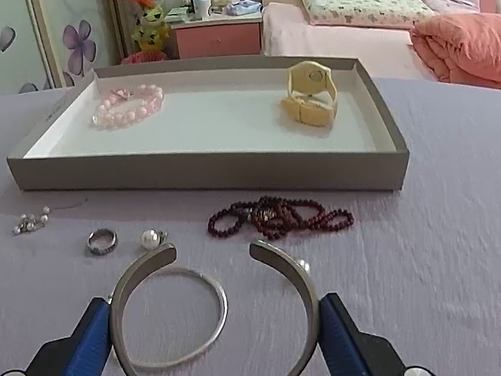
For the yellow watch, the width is 0.055 meters.
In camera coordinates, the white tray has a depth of 0.360 meters.
